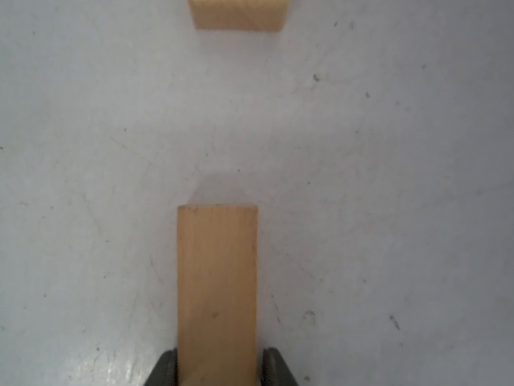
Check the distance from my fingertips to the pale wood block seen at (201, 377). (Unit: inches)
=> 0.6 inches
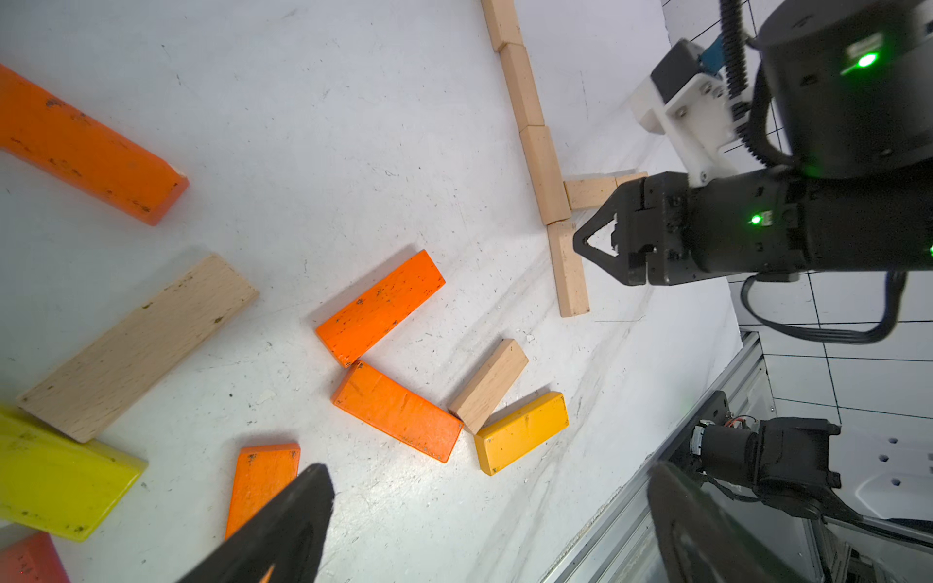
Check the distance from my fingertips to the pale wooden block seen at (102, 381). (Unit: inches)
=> 6.9 inches
